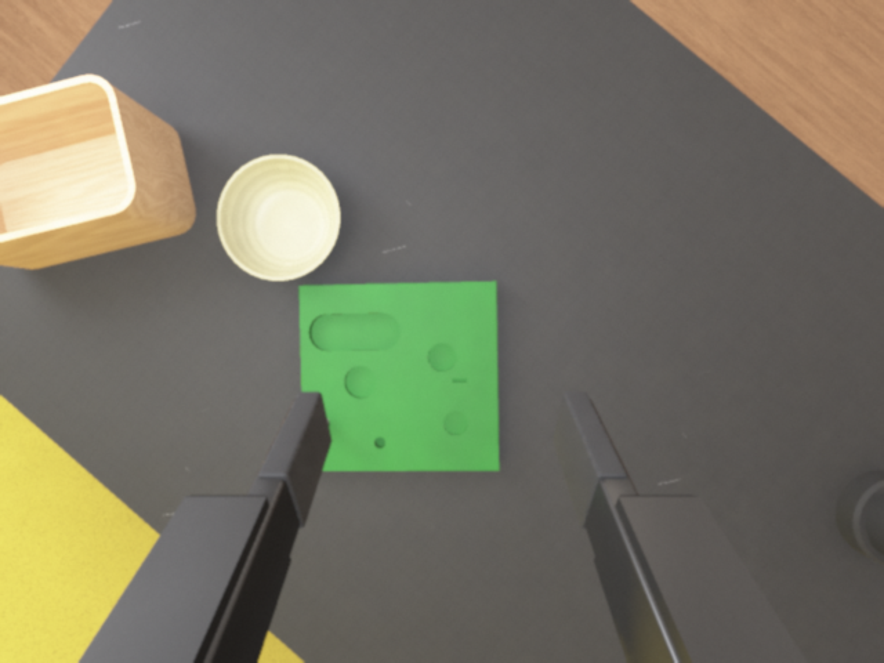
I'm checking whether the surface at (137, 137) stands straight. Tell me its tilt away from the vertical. Approximately 0°
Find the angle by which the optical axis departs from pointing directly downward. Approximately 3°
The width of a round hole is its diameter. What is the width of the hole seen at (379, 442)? Approximately 1.2 centimetres
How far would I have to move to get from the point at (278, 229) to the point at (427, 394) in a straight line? Approximately 23.2 centimetres
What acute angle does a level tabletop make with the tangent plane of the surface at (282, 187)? Approximately 31°
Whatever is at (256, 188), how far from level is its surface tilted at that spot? Approximately 44°
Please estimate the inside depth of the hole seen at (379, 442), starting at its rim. Approximately 0.8 centimetres
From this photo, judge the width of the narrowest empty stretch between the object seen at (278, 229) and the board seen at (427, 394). Approximately 1.1 centimetres
